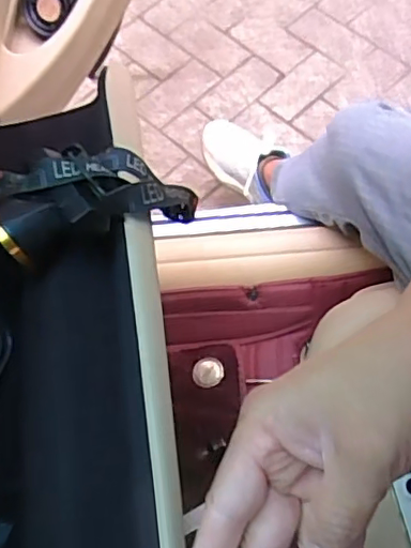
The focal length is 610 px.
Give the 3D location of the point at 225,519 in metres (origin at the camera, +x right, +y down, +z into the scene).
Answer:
(0.008, 0.099, 0.237)

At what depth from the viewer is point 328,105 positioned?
1.435m

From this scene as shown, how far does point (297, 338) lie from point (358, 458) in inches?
23.57

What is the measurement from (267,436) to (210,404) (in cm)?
56.5

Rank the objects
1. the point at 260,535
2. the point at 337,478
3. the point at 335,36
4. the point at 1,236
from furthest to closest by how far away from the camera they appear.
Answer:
the point at 335,36
the point at 1,236
the point at 260,535
the point at 337,478

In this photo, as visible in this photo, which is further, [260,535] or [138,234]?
[138,234]

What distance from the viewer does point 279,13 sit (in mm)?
1627

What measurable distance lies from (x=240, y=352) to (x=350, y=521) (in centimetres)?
59.9

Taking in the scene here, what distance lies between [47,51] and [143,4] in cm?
92.4

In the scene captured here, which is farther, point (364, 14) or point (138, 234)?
point (364, 14)

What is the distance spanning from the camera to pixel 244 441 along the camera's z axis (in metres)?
0.239

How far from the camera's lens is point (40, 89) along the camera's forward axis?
85.7 cm

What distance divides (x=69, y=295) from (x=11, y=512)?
0.148m

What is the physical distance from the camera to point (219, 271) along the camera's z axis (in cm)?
80.5

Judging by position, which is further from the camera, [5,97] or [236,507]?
[5,97]

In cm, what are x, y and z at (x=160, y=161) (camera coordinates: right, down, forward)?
(-9.6, -24.3, 139.7)

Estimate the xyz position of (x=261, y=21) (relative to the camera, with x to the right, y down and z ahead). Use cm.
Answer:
(14.7, -62.9, 161.6)

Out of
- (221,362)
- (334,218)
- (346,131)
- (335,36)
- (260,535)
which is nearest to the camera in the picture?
(260,535)

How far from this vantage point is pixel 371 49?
1.531m

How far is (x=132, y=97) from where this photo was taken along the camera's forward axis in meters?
1.499

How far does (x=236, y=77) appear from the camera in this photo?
150.8 cm

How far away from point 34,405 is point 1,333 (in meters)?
0.064

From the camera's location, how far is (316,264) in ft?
2.579
